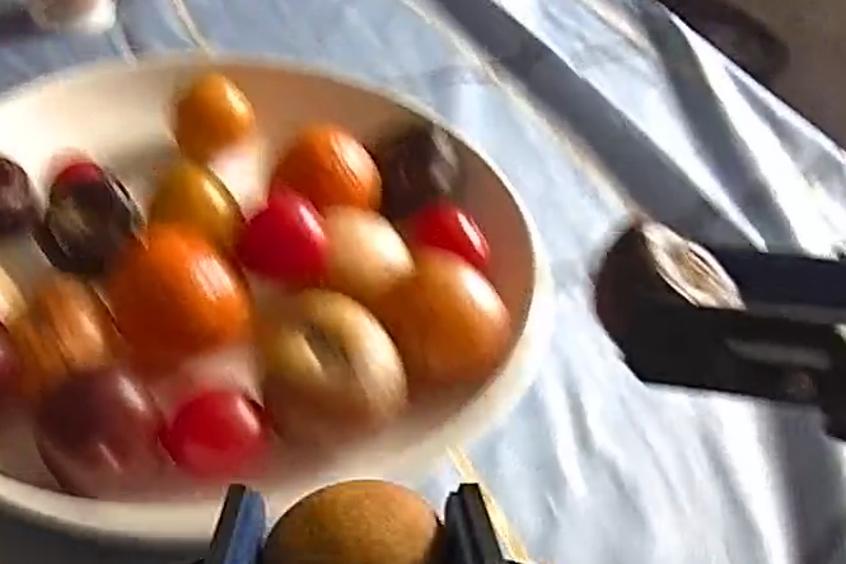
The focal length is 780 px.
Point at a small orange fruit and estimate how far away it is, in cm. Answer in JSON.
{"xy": [331, 164], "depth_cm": 29.0}
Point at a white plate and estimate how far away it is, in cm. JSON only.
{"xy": [111, 112], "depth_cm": 34.6}
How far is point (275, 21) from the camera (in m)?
0.477
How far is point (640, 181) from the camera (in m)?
0.385
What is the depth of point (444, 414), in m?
0.240
